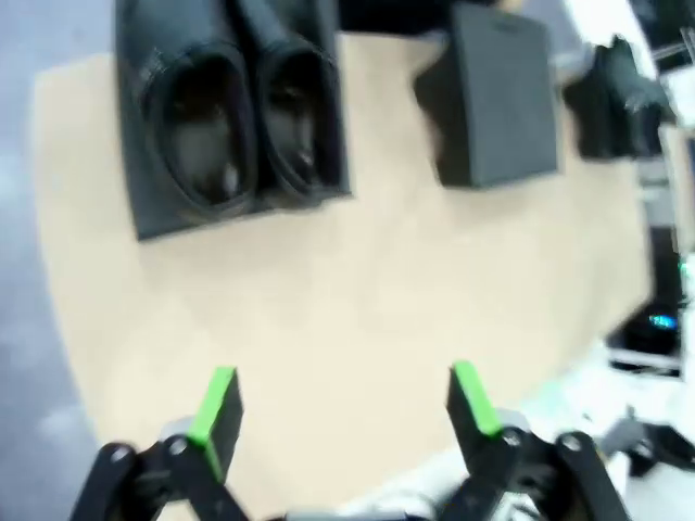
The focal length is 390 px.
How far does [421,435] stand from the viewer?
49.7 centimetres

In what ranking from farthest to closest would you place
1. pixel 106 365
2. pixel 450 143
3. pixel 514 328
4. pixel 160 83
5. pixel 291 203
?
pixel 514 328 → pixel 450 143 → pixel 106 365 → pixel 291 203 → pixel 160 83

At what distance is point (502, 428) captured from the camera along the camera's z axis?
10.2 cm

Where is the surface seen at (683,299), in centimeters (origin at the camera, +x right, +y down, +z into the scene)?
(157.0, 15.2, 134.9)

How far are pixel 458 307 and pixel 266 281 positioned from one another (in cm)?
26.9

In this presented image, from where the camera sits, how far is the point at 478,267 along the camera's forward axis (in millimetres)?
546

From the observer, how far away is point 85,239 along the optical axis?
32.9 centimetres

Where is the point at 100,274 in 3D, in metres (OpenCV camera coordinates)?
(-0.242, 0.008, 0.335)

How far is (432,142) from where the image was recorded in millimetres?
515

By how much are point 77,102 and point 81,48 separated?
1.086 m

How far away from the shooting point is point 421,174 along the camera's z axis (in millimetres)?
505

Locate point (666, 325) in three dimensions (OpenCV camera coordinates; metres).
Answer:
(2.113, 0.389, 1.974)

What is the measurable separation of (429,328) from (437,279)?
65 mm

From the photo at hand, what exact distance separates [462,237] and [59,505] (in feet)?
5.028

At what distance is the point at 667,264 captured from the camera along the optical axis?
1511mm

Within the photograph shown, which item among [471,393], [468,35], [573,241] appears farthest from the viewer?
[573,241]

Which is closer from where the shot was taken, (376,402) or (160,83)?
(160,83)

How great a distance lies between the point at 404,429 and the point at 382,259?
0.224m

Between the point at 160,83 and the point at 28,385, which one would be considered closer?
the point at 160,83

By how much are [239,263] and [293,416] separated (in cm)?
18.1

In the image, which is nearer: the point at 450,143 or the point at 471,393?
the point at 471,393

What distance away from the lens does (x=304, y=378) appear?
426 millimetres

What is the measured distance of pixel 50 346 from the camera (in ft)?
3.193
